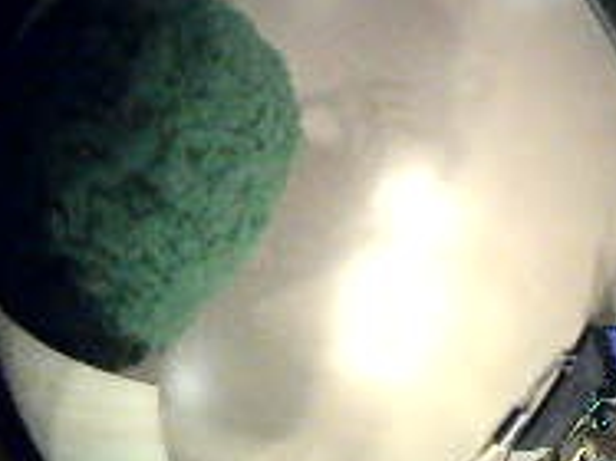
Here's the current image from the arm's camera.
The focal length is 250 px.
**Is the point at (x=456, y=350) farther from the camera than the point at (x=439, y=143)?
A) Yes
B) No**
A)

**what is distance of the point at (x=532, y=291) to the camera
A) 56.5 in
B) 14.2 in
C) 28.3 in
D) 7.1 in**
D)

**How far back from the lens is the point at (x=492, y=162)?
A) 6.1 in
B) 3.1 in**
A)

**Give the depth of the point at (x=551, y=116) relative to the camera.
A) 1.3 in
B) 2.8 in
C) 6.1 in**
C)

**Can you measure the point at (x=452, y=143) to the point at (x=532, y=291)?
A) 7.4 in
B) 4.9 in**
A)

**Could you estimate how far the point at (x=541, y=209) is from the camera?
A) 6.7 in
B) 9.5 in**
A)

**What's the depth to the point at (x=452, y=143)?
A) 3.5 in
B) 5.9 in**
B)

